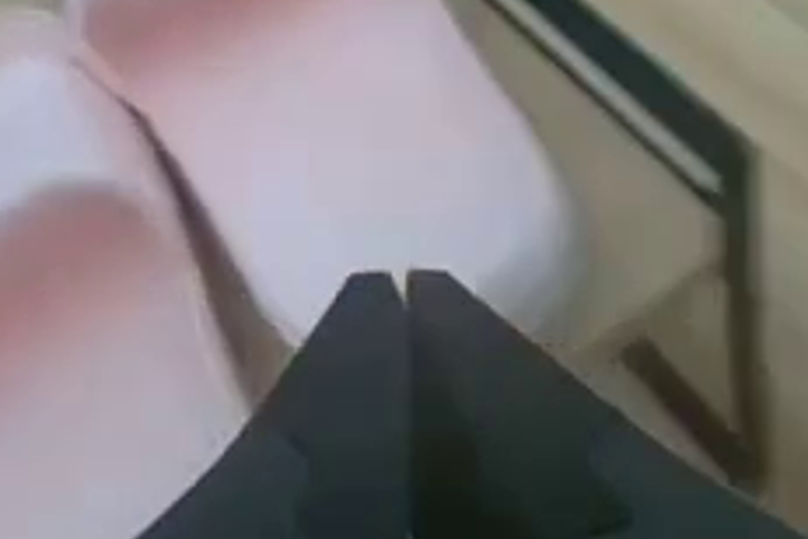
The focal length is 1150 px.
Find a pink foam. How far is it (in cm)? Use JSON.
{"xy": [257, 8], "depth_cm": 31.7}
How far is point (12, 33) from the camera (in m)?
0.344
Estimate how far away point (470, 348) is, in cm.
8.9
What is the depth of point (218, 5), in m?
0.317
